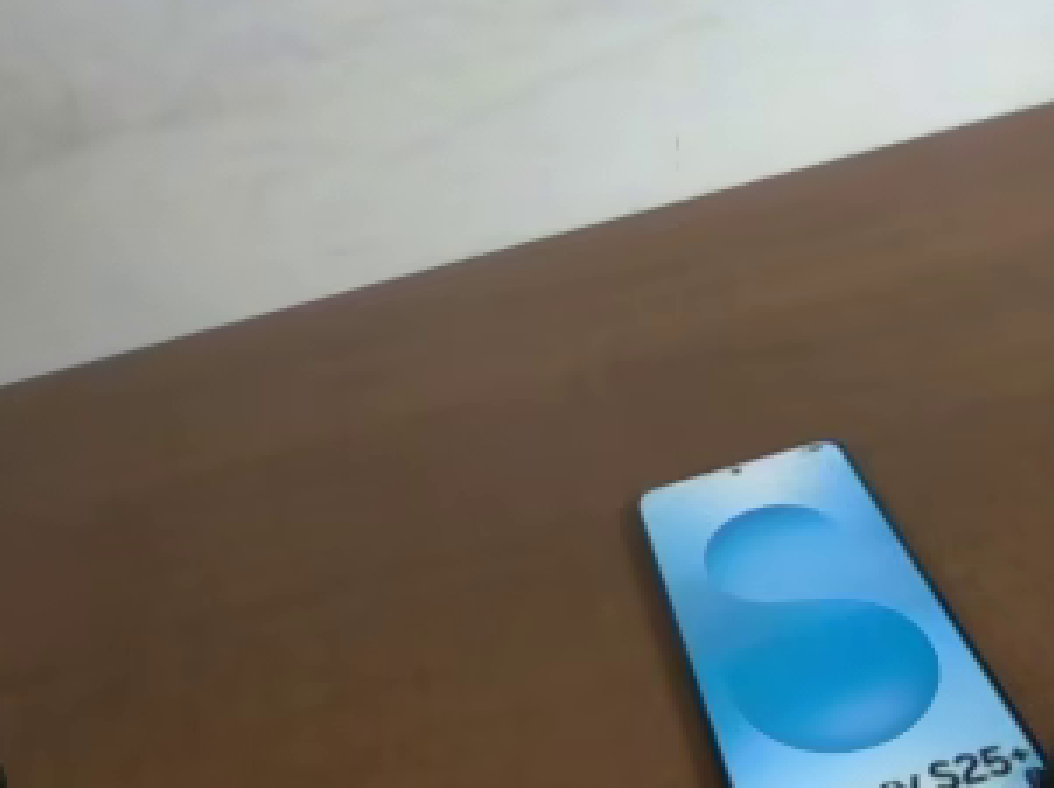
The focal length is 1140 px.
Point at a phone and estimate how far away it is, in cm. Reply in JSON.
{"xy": [877, 747], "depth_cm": 29.4}
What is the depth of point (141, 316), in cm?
63.4
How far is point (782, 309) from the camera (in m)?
0.51
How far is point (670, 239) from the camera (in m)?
0.60
